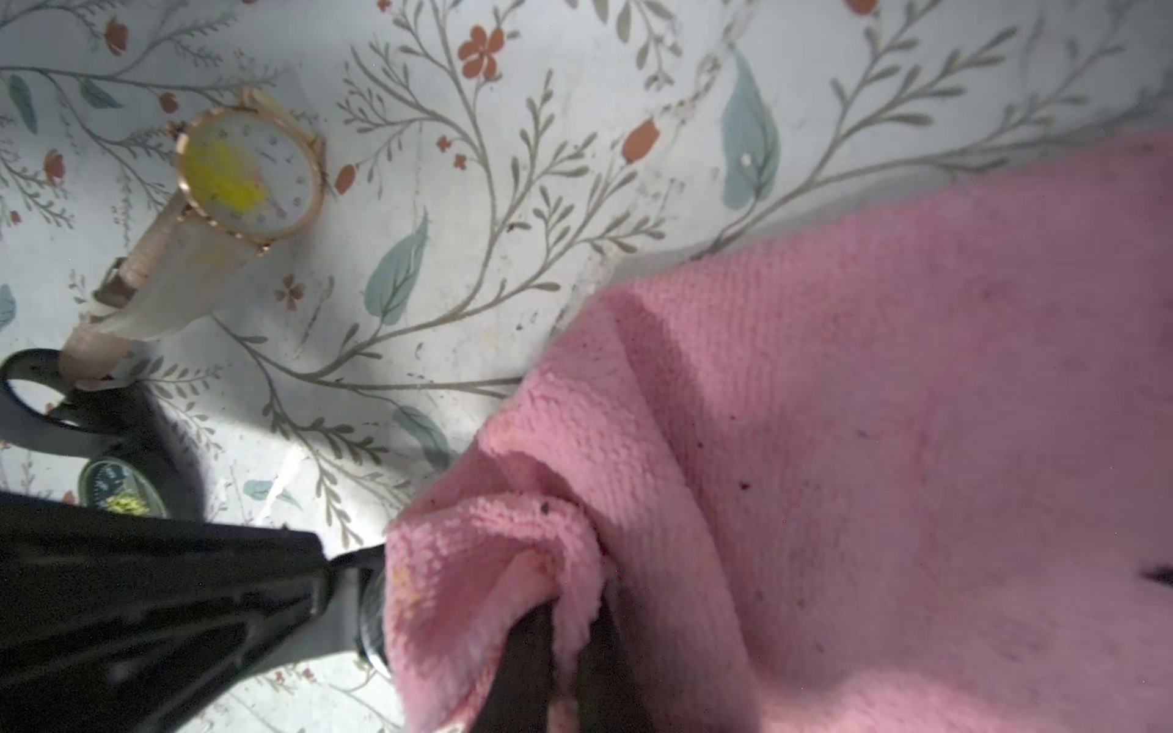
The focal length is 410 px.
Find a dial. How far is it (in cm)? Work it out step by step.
Position in the image: (250, 176)
Edges: (209, 217), (289, 132)
Span in pixels = sqrt((289 - 209)^2 + (217 - 132)^2) = 117 px
Physical span: about 3.0 cm
Depth = focal length * physical span / span in pixels = 410 * 3.0 / 117 = 10.5 cm
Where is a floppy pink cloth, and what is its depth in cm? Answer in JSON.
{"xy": [845, 433], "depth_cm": 8.3}
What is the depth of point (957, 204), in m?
0.077
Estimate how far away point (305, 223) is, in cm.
12.2
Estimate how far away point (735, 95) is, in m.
0.092
